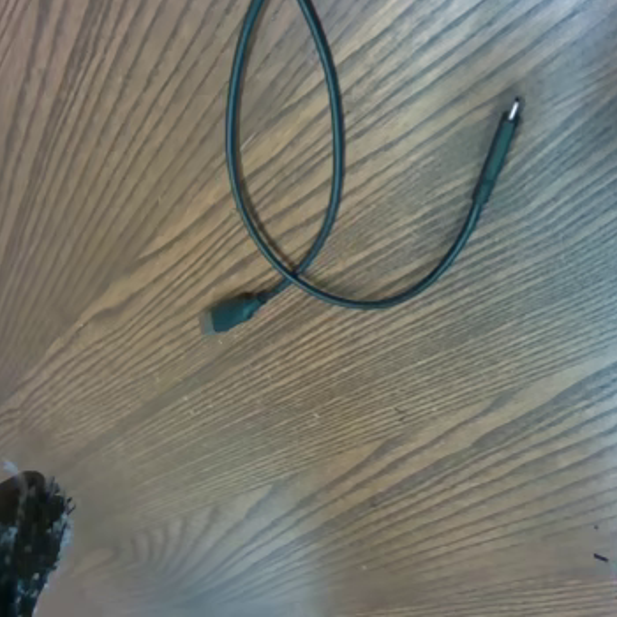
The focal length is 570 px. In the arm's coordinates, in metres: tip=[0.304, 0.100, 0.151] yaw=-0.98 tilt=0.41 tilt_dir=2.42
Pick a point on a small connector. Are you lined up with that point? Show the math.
Small connector: at (237, 309)
Going straight down, the gripper lands at: (515, 194)
Gap right in the image ≈ -0.137 m
Gap up in the image ≈ -0.085 m
Image right, in the arm's axes = (cos(yaw), sin(yaw)) = (cos(-0.98), sin(-0.98)) = (0.557, -0.830)
Image up, in the arm's axes = (-sin(yaw), cos(yaw)) = (0.830, 0.557)
Move = gap right × image right + gap up × image up = -0.137 × (0.557, -0.830) + (-0.085) × (0.830, 0.557) = (-0.147, 0.066) m
Goal = tip + move = (0.304, 0.100) + (-0.147, 0.066) = (0.157, 0.166) m
Length of the move = √((-0.147)² + 0.066²) = 0.161 m
Lined up (within 0.02 m)? 0.161 ≥ 0.02, so no
